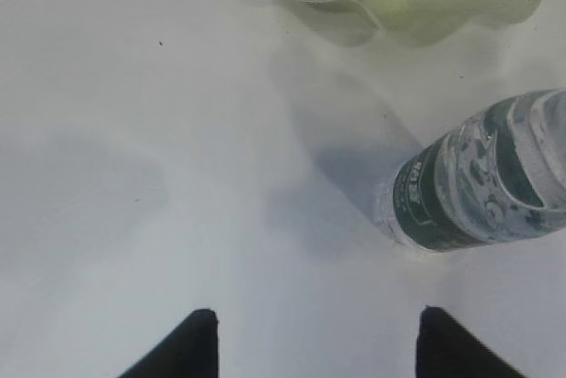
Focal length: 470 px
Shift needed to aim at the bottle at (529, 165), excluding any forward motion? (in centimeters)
right 7.5 centimeters, then up 2.9 centimeters
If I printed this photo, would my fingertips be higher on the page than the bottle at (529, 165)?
no
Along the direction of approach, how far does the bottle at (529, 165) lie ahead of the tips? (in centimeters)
approximately 6.5 centimeters
